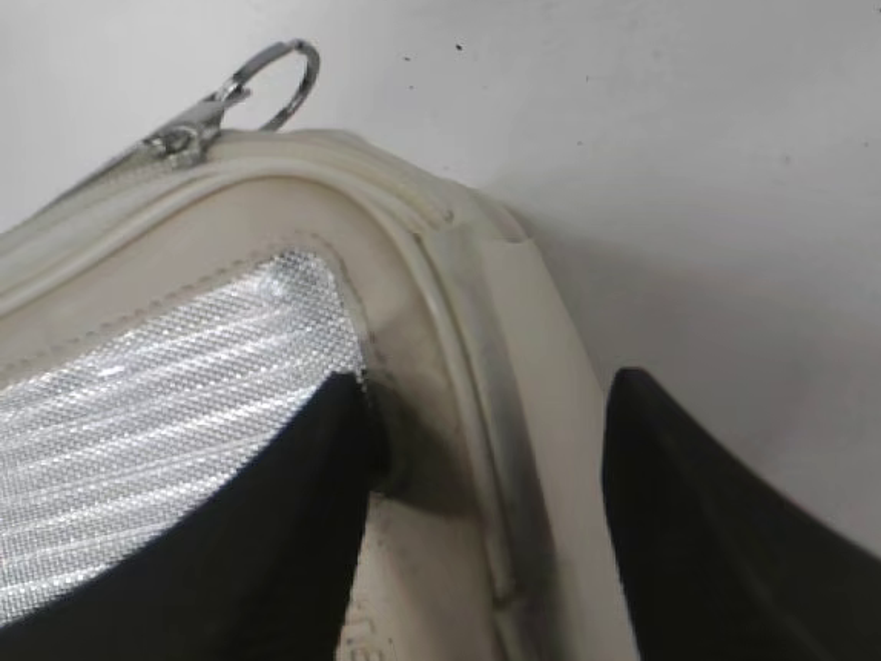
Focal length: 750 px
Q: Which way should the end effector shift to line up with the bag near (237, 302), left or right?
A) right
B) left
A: B) left
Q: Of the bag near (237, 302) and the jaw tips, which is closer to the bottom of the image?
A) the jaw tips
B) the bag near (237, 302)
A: A) the jaw tips
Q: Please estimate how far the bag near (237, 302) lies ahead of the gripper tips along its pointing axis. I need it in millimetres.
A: 10 millimetres.
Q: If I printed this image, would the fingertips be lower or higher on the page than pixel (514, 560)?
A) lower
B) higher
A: B) higher
